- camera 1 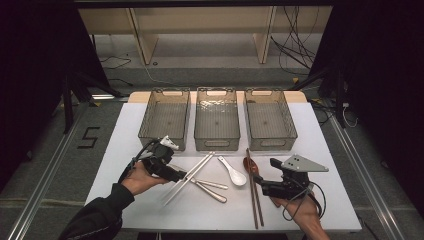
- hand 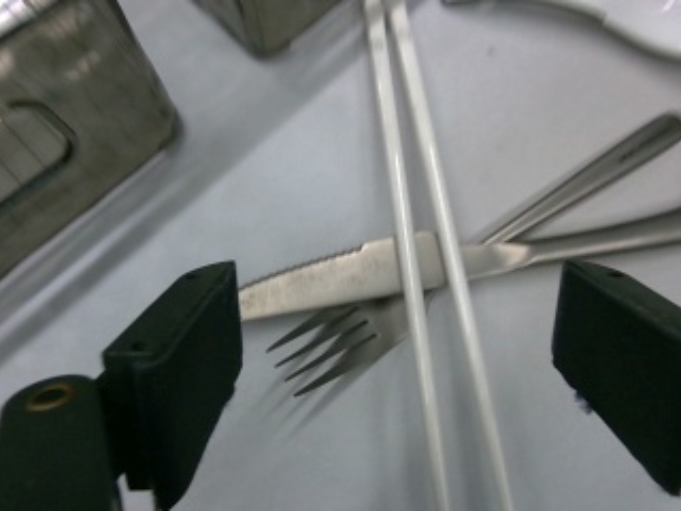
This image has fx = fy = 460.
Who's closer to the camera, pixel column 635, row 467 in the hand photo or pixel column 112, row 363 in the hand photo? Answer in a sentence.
Pixel column 112, row 363 in the hand photo is nearer the lens.
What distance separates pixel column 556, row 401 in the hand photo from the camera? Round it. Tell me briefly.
Roughly 16 centimetres.
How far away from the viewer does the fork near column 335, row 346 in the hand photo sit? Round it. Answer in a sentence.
The depth is 16 centimetres.
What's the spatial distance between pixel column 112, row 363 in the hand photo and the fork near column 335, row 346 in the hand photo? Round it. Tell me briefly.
Estimated: 10 centimetres.
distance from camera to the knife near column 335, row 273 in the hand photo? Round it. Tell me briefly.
Looks like 16 centimetres.
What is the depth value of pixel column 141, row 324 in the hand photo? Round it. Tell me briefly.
About 7 centimetres from the camera.
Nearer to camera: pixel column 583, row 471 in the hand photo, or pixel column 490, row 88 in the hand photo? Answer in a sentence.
Pixel column 583, row 471 in the hand photo sits closer.
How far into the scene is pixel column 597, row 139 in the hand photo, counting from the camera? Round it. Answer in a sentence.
It's roughly 19 centimetres from the lens.
